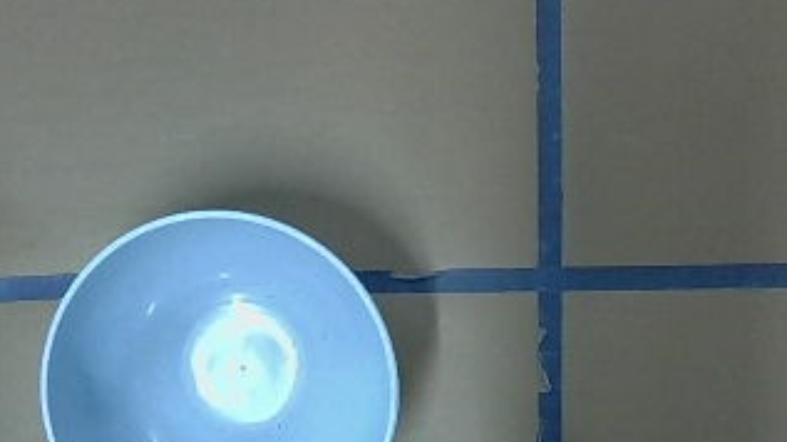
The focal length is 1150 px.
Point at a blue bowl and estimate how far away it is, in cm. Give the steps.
Location: (219, 378)
Edge pixels: (40, 389), (395, 389)
Span in pixels = 395 − 40 = 355 px
Real span ≈ 13.4 cm
Depth = focal length × real span / span in pixels = 1150 × 13.4 / 355 = 43.4 cm
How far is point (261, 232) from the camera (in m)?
0.43
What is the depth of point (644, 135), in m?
0.46
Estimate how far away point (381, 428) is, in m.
0.44
